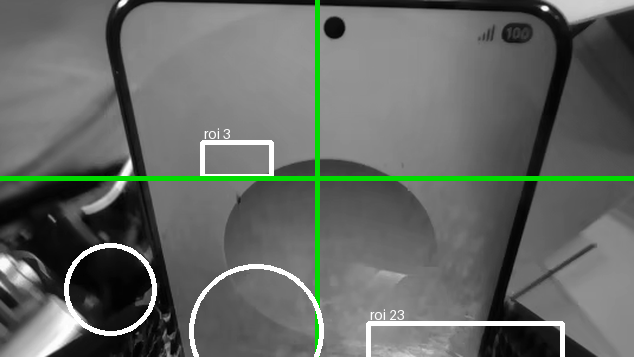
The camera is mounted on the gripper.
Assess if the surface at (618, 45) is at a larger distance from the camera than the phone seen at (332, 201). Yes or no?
Yes
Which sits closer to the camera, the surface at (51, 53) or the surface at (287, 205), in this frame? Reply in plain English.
Of the surface at (51, 53) and the surface at (287, 205), the lower depth value goes to the surface at (287, 205).
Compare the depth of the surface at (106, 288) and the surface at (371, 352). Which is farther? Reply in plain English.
Between the surface at (106, 288) and the surface at (371, 352), the more distant from the lens is the surface at (106, 288).
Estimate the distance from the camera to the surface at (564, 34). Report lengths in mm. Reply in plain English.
From where the picture was taken, the surface at (564, 34) is about 62 millimetres away.
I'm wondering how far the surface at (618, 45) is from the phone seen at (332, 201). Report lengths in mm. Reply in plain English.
The Euclidean distance from the phone seen at (332, 201) to the surface at (618, 45) measures 1060 millimetres.
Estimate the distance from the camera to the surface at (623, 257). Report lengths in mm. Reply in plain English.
Seen from the camera, the surface at (623, 257) lies at a depth of 1852 millimetres.
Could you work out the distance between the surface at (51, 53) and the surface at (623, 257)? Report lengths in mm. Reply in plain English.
Straight-line distance, the surface at (51, 53) to the surface at (623, 257): 2391 millimetres.
